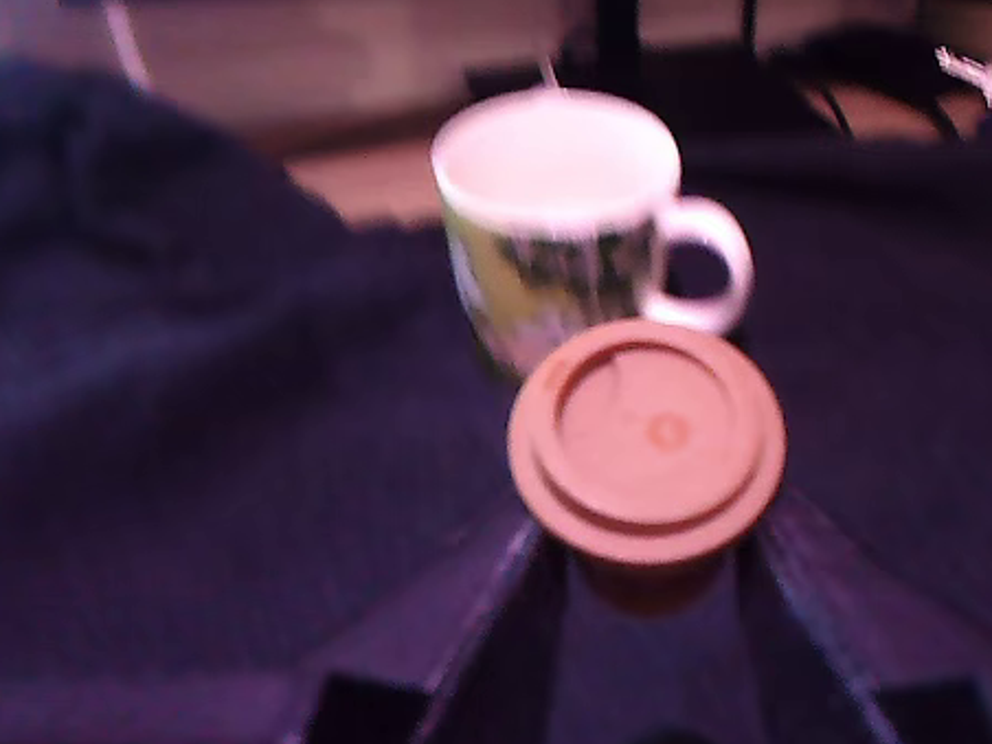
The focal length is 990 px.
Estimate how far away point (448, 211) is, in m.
0.324
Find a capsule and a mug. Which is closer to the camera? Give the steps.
Capsule: at (646, 442), depth: about 10.1 cm
Mug: at (556, 227), depth: about 30.3 cm
Comparison: 10.1 < 30.3
Closer: capsule
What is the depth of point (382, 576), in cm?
27.7
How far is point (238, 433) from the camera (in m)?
0.319
